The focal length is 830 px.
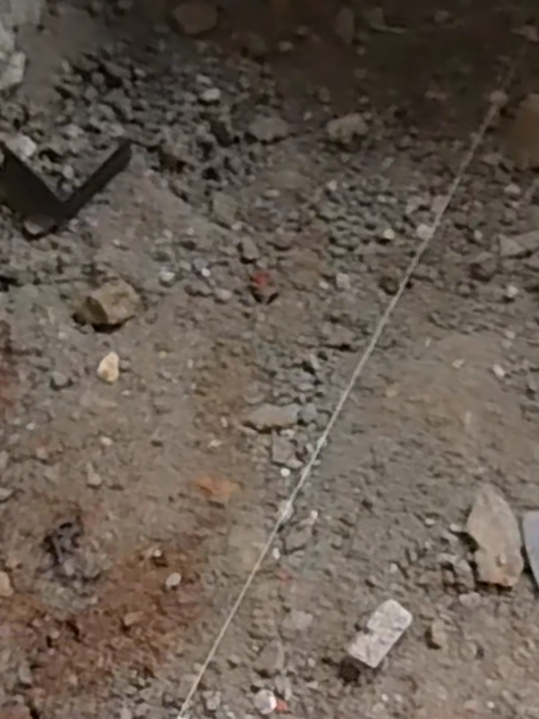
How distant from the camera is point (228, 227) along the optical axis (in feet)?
2.294

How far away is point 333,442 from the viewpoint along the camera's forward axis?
613 mm

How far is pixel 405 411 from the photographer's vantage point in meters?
0.616

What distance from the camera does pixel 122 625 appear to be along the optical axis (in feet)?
1.888

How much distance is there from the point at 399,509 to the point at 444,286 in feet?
0.595

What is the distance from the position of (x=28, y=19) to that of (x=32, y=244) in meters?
0.164

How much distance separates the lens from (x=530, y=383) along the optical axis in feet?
2.028

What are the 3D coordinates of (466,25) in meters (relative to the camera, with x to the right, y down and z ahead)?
(0.174, -0.280, 0.762)

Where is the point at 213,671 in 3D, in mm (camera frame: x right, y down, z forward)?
(-38, 217, 555)

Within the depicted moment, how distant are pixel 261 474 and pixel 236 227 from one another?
20.7 centimetres

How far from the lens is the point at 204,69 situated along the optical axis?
2.470ft

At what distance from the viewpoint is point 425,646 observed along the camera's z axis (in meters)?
0.554

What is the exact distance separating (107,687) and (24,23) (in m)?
0.499

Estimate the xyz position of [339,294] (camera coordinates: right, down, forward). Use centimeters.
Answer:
(5.7, -4.7, 66.9)

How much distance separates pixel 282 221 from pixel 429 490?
0.251 metres

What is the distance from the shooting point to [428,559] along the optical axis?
575 millimetres

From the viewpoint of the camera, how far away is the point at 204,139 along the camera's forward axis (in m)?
0.731
